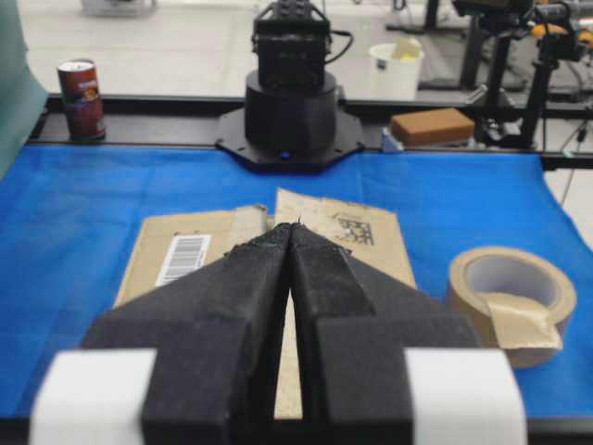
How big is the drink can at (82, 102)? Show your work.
Real size ≈ 11.5 cm
Endpoints: (76, 59), (88, 141)
Size in the image = sqrt((88 - 76)^2 + (141 - 59)^2) = 83 px
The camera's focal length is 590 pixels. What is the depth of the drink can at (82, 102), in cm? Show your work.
Distance = focal length * real size / size in the image = 590 * 11.5 / 83 = 81.7 cm
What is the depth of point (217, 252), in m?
0.429
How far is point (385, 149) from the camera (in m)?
0.784
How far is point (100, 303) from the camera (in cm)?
53.6
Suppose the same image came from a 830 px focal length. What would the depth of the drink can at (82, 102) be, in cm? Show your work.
Distance = focal length * real size / size in the image = 830 * 11.5 / 83 = 115.0 cm
